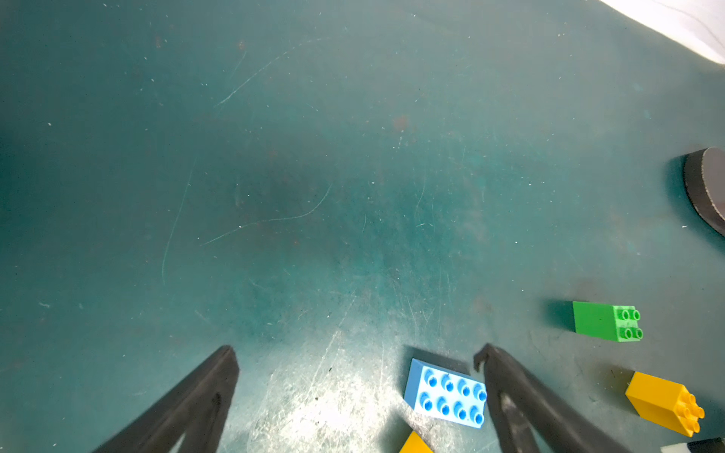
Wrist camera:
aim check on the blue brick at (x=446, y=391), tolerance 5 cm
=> No
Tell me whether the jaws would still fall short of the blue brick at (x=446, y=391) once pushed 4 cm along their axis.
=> Yes
